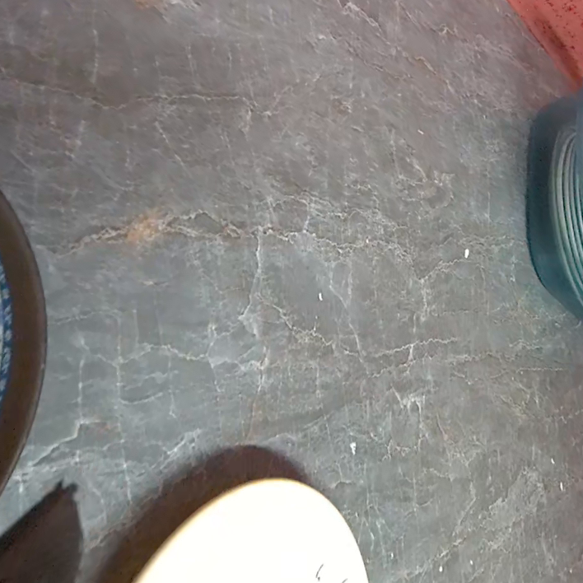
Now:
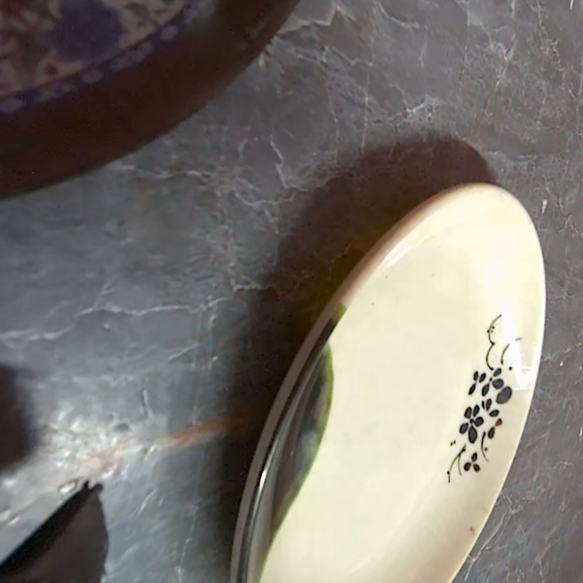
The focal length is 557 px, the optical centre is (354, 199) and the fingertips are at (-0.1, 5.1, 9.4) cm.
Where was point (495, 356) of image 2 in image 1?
out of view
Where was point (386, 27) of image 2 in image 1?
[130, 410]
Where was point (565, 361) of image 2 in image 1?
[445, 565]
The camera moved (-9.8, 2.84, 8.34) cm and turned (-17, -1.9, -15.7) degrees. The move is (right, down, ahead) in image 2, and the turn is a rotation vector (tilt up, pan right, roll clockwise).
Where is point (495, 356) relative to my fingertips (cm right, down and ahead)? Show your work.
Same point in image 1: out of view, so can't triangulate
Depth ≈ 23.0 cm
Right of the camera ≈ 5.8 cm
Down from the camera ≈ 6.1 cm
From the fingertips = (right, down, depth) − fingertips = (5.8, 6.1, 23.0) − (-0.1, 5.1, 9.4) = (5.9, 1.0, 13.6) cm
Between the fingers? no
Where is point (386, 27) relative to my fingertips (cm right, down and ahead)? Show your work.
Same point in image 1: (130, 410)
Lens distortion: small
Corrected for the turn = (130, 410) rotated by (17, 1.9, 15.7) degrees = (137, 175)
Disparity in x = 137 − 386 = -249 px
Pixels from centre = 137 − 354 = -217 px
Depth = (focal length × move right − pixels from centre × move ahead) ÷ disparity = (557 × (-9.8) − (-217) × 8.34) ÷ (-249) = (-5458.6 − (-1809.78)) ÷ (-249) = -3648.82 ÷ (-249) = 14.7 cm
Right of the camera ≈ 0.9 cm
Down from the camera ≈ -4.2 cm
From the fingertips = (right, down, depth) − fingertips = (0.9, -4.2, 14.7) − (-0.1, 5.1, 9.4) = (1.0, -9.3, 5.3) cm
Between the fingers? no
